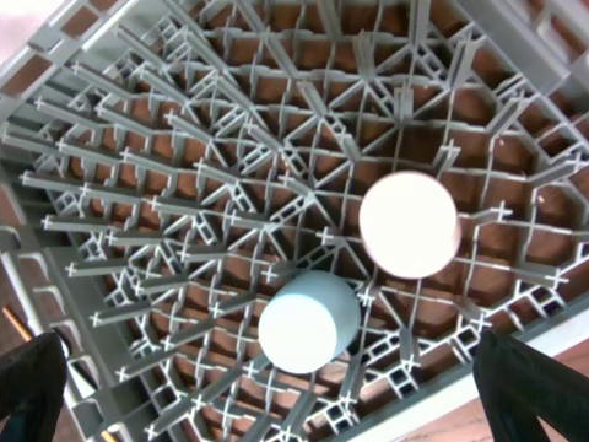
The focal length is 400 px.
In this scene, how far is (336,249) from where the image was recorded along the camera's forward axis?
1.212 ft

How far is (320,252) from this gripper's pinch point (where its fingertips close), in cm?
28.4

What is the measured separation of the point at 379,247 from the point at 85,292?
0.327m

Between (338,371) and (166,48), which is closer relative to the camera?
(338,371)

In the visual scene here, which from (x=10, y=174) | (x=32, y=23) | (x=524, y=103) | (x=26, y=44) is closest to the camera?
(x=524, y=103)

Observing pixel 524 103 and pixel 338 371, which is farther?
pixel 338 371

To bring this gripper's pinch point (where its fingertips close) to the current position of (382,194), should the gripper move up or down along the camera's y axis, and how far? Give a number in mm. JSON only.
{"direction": "up", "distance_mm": 51}

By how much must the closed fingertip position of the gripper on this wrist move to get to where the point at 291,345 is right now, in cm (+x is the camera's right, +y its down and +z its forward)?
(0.3, 5.3, 18.6)

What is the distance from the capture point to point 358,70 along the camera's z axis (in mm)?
368

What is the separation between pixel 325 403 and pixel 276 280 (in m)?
0.120

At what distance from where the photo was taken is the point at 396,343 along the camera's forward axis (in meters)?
0.353

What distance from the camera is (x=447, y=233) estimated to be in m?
0.247

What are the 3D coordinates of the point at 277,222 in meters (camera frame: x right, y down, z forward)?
(-0.017, 0.002, 0.387)

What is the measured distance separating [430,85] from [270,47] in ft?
0.478

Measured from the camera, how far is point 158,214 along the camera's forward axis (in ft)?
1.353

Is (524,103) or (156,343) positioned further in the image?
(156,343)

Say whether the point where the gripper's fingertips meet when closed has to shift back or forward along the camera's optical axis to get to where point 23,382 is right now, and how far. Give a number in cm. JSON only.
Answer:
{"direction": "back", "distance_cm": 2.1}

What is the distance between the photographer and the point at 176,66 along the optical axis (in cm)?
42.0

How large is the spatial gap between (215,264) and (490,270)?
253 mm

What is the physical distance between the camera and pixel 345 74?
0.373 m

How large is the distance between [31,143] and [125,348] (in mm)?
255

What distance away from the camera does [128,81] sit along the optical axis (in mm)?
440

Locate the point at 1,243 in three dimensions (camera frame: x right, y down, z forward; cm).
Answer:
(-28.6, 2.2, 37.1)

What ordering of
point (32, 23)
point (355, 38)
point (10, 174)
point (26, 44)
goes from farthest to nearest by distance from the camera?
point (32, 23) → point (10, 174) → point (26, 44) → point (355, 38)

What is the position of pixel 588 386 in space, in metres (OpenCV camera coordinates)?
(0.047, 0.027, 0.067)

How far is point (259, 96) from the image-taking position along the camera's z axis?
0.402 metres

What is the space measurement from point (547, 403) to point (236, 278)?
350 millimetres
